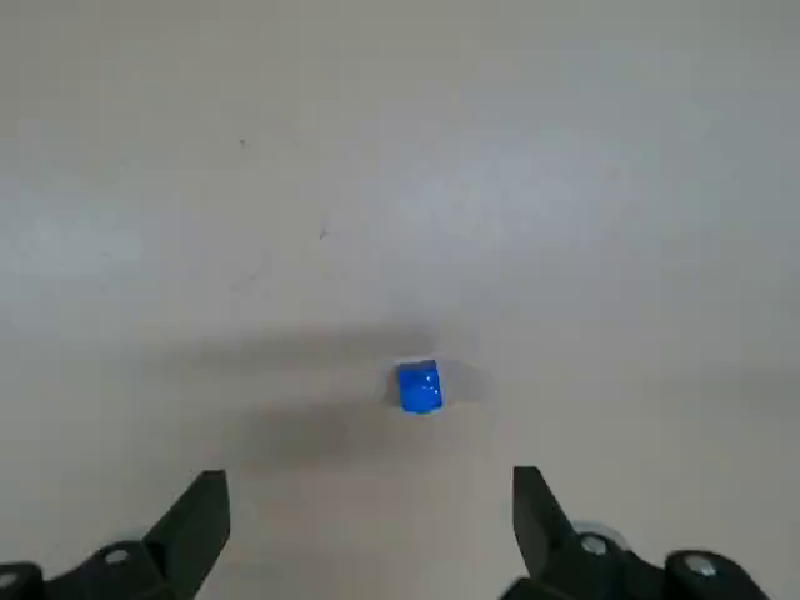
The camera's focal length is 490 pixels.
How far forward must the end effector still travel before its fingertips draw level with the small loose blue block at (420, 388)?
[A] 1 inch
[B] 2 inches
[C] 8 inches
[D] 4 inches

C

